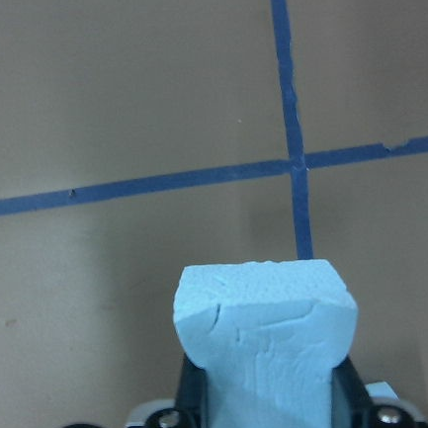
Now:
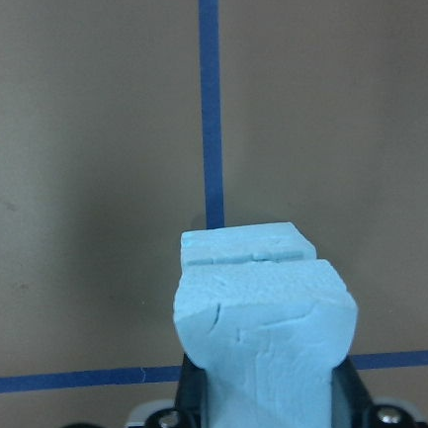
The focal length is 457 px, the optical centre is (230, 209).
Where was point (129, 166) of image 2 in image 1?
hidden
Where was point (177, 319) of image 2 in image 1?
moved
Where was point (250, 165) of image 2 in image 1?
hidden
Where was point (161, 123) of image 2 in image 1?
hidden
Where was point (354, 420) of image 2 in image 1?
on the gripper
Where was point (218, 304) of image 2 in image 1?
moved
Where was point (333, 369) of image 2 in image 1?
on the gripper
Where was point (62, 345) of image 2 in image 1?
out of view
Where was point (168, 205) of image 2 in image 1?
hidden
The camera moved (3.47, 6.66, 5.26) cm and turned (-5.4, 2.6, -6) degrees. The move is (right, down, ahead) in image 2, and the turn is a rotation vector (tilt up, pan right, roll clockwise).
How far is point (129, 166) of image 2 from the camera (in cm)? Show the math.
Same point in image 1: hidden, so can't triangulate
Estimated depth ≈ 24.3 cm
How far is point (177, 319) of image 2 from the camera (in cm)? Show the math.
Same point in image 1: it moved, so can't triangulate
Estimated depth ≈ 14.4 cm
